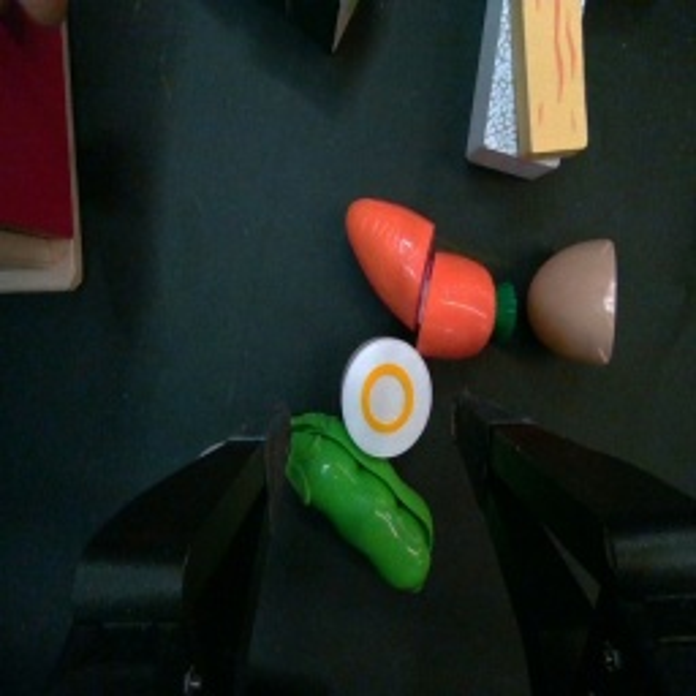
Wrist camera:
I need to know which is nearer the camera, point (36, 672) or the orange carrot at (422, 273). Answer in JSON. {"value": "orange carrot at (422, 273)"}
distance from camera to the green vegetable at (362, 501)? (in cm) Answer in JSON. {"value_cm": 18.1}
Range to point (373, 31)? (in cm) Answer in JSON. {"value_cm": 19.3}
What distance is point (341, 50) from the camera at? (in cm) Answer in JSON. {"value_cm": 19.2}
